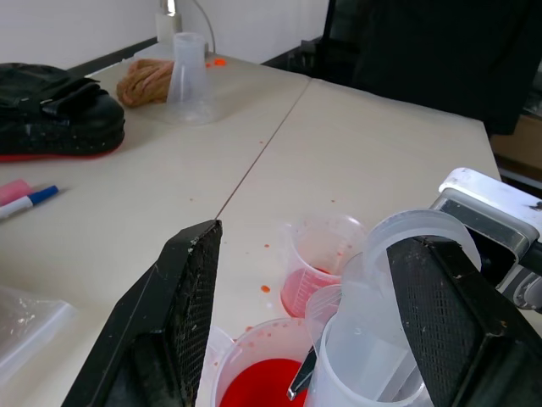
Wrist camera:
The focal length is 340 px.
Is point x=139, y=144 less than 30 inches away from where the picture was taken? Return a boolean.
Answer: True
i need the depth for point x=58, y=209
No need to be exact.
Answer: Approximately 15 inches
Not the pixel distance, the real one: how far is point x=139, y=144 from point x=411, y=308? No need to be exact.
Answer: Approximately 19 inches
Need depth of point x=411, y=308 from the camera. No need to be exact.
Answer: Approximately 3 inches
